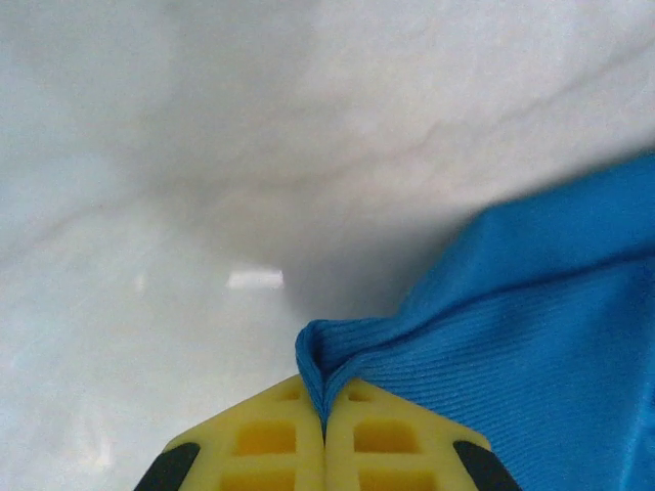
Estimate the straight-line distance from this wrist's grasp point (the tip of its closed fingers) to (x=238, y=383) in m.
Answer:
0.049

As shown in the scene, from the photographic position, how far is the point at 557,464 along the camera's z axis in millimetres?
140

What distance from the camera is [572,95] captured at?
100 millimetres

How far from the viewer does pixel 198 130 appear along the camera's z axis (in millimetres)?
90

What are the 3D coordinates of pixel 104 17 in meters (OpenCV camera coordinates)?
(-0.042, -0.044, 0.077)

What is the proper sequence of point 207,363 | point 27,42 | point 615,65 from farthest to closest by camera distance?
point 207,363, point 615,65, point 27,42

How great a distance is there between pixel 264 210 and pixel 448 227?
0.052 metres

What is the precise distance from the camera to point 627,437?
142 mm

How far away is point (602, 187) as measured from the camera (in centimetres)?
11.0

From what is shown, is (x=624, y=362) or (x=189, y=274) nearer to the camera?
(x=189, y=274)

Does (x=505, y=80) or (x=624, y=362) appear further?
(x=624, y=362)

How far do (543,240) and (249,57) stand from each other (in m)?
0.092

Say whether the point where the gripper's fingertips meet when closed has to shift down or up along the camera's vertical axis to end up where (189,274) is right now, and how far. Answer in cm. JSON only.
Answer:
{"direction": "up", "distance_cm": 2.8}

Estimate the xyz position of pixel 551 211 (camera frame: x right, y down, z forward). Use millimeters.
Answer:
(64, -10, 112)

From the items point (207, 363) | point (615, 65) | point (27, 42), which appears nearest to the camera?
point (27, 42)

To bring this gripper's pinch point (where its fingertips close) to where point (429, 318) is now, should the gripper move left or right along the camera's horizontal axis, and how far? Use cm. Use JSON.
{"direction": "right", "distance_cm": 2.9}

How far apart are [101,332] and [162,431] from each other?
0.047 metres

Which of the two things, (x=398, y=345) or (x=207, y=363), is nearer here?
(x=398, y=345)

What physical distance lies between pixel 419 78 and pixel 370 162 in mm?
22

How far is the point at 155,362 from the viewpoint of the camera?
122 millimetres

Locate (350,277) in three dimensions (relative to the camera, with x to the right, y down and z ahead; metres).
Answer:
(0.008, 0.009, 0.117)

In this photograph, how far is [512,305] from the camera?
11.5 cm

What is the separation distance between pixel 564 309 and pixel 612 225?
1.09 inches

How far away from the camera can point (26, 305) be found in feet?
0.345

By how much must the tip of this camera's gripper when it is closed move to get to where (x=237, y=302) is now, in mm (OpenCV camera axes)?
(-25, -19, 23)

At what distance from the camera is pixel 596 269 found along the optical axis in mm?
120

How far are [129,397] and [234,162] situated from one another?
0.283 feet
